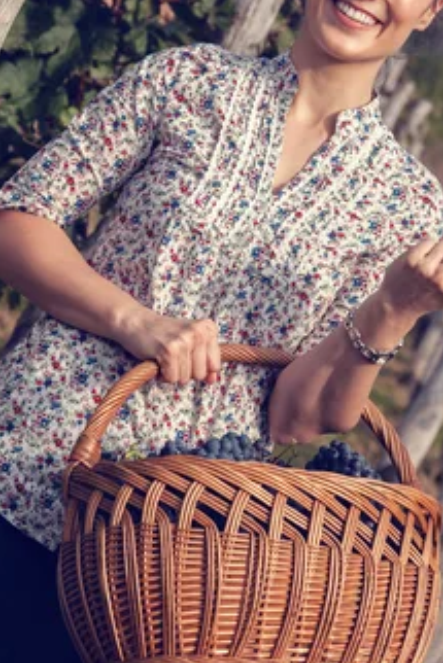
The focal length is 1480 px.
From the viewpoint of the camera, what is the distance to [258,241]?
2413 mm

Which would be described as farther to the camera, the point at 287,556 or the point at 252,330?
the point at 252,330

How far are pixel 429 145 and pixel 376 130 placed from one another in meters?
23.3

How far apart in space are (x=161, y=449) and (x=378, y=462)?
691 cm

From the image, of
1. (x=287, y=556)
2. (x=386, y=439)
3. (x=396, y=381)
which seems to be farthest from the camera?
(x=396, y=381)

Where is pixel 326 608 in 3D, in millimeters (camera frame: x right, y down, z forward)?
(144, 379, 2062)

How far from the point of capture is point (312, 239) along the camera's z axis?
2.44 meters

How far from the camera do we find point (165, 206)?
2391mm

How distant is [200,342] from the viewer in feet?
7.21

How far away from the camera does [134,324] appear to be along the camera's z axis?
2.24 meters

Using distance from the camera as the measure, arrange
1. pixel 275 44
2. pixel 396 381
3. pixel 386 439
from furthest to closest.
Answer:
pixel 396 381 > pixel 275 44 > pixel 386 439

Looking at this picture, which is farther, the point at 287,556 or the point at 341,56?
the point at 341,56

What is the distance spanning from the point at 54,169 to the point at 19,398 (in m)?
0.37

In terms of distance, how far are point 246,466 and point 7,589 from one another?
499mm

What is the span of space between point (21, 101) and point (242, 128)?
217cm

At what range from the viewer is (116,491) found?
2062 millimetres

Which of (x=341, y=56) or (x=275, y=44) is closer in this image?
(x=341, y=56)

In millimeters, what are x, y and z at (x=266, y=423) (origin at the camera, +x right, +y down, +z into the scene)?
(76, 152, 2482)

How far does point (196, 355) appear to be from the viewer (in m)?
2.20

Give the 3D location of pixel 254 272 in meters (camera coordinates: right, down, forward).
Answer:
(0.05, -0.10, 2.42)

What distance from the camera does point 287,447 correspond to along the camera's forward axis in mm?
2465

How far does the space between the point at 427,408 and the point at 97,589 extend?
6651 mm

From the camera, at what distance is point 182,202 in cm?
239
